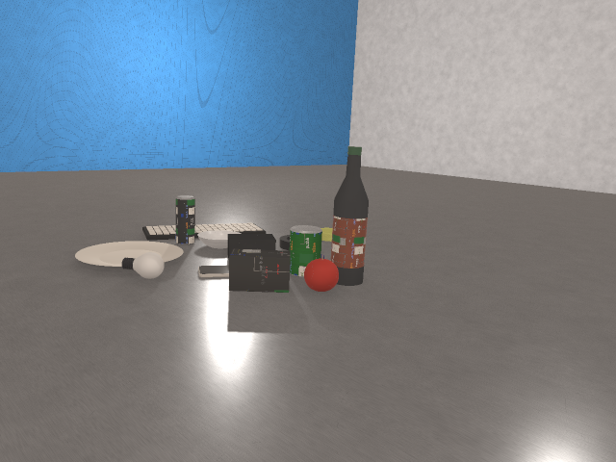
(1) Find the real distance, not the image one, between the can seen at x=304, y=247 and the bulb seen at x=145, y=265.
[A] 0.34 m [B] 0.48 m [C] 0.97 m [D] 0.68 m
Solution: [A] 0.34 m
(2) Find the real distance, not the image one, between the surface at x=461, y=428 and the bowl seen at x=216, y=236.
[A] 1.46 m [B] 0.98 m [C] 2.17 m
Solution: [B] 0.98 m
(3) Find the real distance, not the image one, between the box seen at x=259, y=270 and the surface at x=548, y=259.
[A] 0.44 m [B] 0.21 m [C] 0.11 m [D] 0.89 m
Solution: [D] 0.89 m
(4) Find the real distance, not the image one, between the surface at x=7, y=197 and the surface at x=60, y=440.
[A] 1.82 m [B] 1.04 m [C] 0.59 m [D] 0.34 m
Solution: [A] 1.82 m
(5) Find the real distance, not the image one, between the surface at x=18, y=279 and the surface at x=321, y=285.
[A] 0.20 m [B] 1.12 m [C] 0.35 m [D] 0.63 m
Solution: [D] 0.63 m
